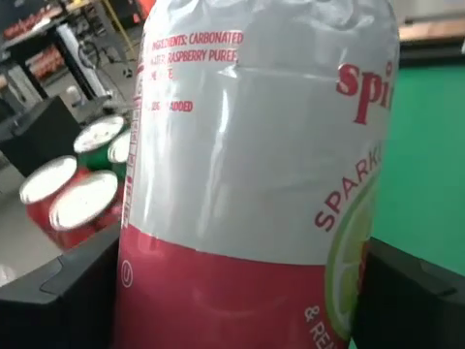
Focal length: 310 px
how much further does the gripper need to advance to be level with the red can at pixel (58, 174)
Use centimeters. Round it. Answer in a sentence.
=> Measured along the approach axis, the fingertips are short of the red can at pixel (58, 174) by 16 cm.
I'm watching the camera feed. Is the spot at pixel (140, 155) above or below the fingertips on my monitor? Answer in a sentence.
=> The spot at pixel (140, 155) appears above the fingertips in the photo.
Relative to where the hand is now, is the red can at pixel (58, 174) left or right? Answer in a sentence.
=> The side of the gripper that the red can at pixel (58, 174) is on is the left.
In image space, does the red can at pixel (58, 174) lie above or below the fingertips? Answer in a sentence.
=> In the photo, the red can at pixel (58, 174) is above the fingertips.
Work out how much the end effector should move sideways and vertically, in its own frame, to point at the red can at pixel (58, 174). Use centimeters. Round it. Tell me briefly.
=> Move 13 cm to the left and 4 cm down.
